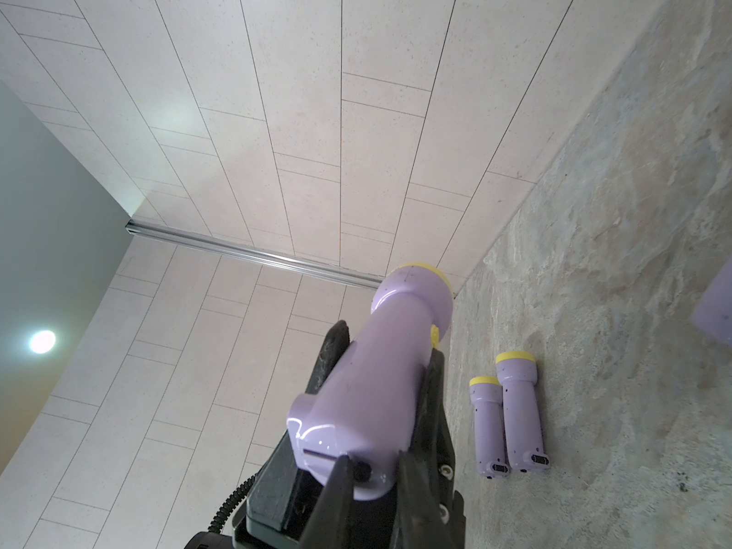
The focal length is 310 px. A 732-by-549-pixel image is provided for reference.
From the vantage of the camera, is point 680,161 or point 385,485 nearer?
point 385,485

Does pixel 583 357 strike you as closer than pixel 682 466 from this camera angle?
No

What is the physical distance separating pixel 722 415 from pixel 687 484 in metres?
0.05

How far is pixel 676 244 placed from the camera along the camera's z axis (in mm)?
232

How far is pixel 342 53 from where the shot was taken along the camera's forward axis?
43.4cm

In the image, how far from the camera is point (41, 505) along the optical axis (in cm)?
62.8

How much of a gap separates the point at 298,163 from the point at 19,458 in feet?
2.79

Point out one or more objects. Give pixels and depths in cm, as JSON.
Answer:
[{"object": "lifted flashlight", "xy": [388, 362], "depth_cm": 12.0}, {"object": "black plug", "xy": [362, 470], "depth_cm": 9.4}]

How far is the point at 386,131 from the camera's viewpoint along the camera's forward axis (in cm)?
51.5

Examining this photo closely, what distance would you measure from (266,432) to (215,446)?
0.11 metres

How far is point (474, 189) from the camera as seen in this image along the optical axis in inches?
22.31

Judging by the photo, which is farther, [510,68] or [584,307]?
[510,68]

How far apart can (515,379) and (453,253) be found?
40.6cm

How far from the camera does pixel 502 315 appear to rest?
51.3cm

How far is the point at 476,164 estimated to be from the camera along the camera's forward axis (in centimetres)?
52.4

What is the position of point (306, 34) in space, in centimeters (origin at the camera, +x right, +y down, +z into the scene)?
(-7.8, -29.4, 42.4)

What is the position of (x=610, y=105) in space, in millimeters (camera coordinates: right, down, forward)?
(273, -174, 348)

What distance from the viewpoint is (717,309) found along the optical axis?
164 mm
